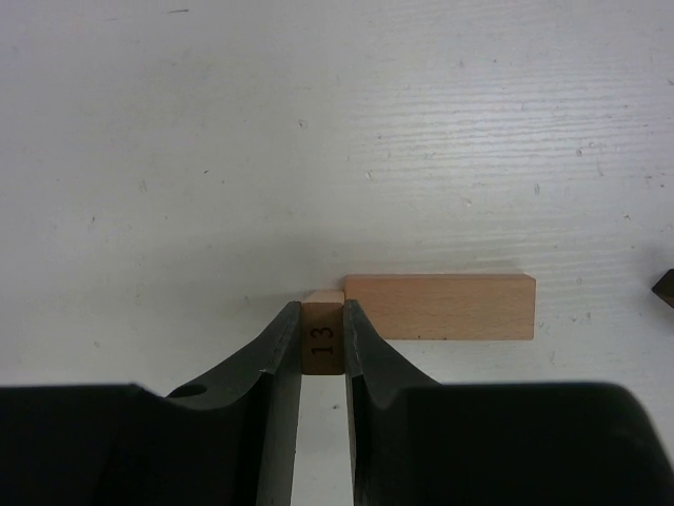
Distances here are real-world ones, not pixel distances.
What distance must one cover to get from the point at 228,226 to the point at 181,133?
0.171ft

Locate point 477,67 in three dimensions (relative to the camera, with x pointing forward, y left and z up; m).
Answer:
(0.197, -0.066, 0.089)

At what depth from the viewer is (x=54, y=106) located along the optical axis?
21.3cm

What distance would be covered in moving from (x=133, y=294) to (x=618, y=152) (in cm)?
25.5

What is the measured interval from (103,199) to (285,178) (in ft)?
0.32

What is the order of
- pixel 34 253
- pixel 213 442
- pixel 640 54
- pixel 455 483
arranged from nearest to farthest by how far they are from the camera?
pixel 455 483 < pixel 213 442 < pixel 640 54 < pixel 34 253

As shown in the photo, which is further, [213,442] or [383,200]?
[383,200]

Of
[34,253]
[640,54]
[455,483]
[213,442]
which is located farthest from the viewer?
[34,253]

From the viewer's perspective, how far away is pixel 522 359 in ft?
0.69

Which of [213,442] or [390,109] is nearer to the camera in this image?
[213,442]

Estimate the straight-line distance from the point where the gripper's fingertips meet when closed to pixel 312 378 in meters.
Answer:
0.09

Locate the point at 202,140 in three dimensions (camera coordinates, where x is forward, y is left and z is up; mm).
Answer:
(210, 69, 58)

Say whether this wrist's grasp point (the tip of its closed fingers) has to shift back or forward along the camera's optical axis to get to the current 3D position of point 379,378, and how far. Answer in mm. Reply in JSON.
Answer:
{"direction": "back", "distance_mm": 70}

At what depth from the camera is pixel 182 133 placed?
0.21m

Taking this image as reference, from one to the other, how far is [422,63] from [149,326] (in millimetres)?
195

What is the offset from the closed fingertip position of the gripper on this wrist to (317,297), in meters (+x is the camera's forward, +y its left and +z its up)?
(0.014, 0.003, 0.003)

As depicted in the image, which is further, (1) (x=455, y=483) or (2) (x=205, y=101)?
(2) (x=205, y=101)

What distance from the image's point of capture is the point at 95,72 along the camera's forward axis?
0.687ft

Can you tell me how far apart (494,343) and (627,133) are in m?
0.12

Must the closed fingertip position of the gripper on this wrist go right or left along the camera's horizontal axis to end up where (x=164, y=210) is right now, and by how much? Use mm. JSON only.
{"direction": "left", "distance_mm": 85}

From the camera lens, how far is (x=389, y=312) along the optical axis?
0.20 metres

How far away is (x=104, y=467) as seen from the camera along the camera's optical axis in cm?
3.0

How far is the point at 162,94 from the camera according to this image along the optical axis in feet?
0.68

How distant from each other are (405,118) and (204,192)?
0.352 ft

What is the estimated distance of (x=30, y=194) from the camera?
0.720ft

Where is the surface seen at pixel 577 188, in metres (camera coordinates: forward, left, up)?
(0.200, -0.115, 0.033)

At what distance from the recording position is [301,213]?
0.691 feet
